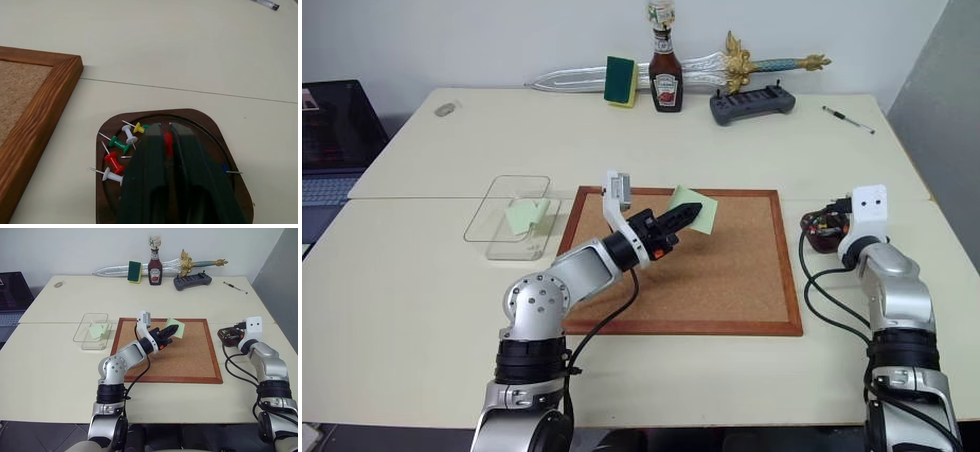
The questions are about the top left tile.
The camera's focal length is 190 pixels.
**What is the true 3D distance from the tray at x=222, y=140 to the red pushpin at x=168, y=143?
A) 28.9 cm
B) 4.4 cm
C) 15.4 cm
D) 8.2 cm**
D

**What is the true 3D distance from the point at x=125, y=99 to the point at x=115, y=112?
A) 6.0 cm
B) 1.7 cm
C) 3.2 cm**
B

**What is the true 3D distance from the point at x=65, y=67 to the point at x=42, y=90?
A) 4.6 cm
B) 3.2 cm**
B

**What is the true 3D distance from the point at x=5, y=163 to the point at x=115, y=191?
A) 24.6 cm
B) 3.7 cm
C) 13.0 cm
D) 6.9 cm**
D

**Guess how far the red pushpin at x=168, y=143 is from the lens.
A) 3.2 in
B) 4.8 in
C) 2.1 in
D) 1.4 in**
A

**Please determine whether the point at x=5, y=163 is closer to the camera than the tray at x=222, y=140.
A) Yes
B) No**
A

